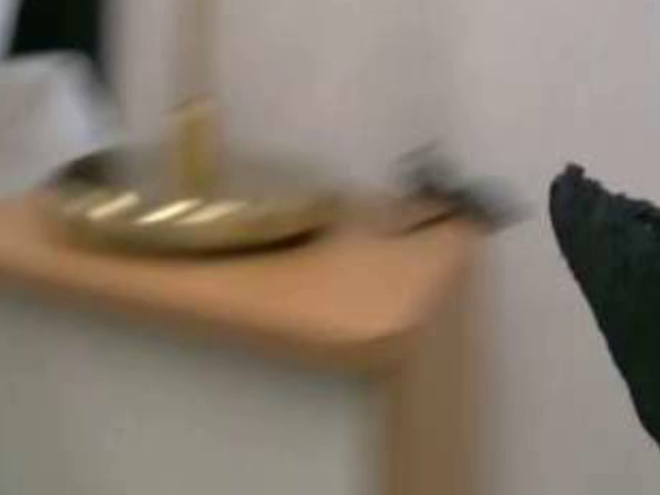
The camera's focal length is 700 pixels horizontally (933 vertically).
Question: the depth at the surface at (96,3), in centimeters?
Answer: 80.8

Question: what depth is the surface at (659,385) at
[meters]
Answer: 0.106

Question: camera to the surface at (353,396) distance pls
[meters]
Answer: 0.360

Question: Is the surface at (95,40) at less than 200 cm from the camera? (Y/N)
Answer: Y.

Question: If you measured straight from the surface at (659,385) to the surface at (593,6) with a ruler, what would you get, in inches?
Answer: 23.9

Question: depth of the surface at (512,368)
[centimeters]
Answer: 72.3

